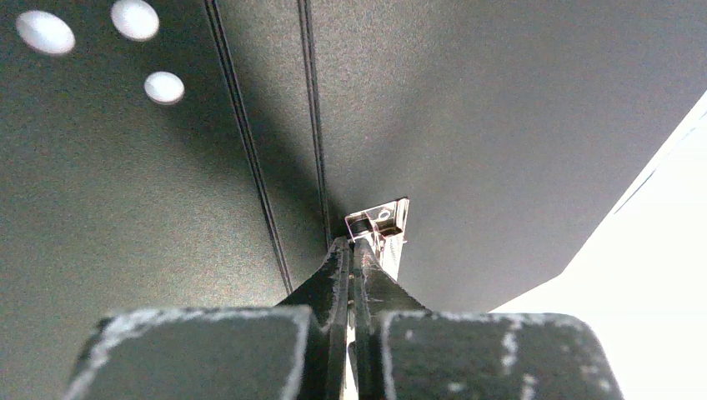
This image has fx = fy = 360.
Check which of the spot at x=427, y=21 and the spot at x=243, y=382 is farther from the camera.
The spot at x=427, y=21.

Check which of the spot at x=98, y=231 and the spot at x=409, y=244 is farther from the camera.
The spot at x=409, y=244.

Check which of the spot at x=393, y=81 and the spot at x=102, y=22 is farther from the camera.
The spot at x=393, y=81.

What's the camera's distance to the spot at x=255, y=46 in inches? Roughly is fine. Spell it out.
Three inches.

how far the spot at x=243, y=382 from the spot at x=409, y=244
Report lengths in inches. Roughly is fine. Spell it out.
Six inches.

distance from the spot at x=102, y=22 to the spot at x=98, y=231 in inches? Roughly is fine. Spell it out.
Two inches.

